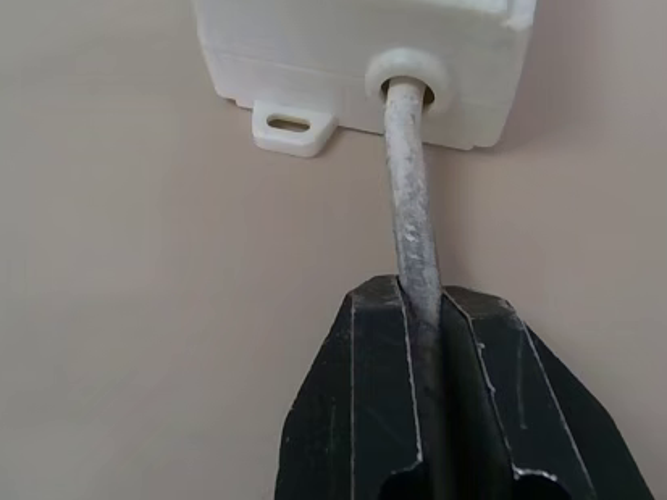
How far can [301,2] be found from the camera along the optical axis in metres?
0.111

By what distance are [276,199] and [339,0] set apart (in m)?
0.040

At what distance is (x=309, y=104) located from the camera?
0.425 feet

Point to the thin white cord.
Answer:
(411, 200)

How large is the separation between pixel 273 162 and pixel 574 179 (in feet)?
0.205

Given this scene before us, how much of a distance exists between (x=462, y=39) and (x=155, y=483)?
0.089 m

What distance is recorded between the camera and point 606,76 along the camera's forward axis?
144 millimetres

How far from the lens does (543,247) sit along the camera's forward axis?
121 mm

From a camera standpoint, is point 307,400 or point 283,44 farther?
point 283,44

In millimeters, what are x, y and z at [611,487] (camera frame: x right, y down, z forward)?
(26, 23, 59)

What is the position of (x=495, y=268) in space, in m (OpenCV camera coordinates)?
(0.030, 0.003, 0.119)

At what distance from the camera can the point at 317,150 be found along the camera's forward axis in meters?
0.132

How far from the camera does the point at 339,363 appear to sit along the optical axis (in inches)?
2.76

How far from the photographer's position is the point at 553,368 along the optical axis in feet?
0.229

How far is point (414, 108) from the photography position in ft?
0.377

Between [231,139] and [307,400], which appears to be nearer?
[307,400]

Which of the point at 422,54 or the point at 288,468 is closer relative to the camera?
the point at 288,468
